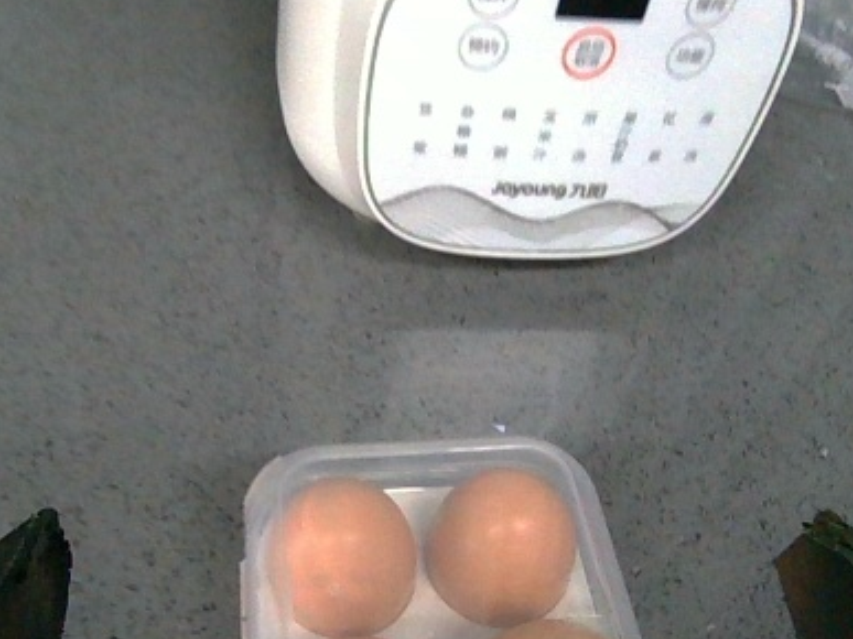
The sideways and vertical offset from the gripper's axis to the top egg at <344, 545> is 9 mm to the left and 89 mm down.
